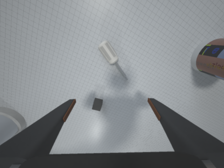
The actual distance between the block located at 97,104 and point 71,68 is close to 102mm.
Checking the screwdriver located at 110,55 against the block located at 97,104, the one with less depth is the screwdriver.
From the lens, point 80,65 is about 211mm away.
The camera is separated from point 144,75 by 223mm.
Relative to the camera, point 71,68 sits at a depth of 214mm.
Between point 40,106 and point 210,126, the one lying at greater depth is point 210,126.
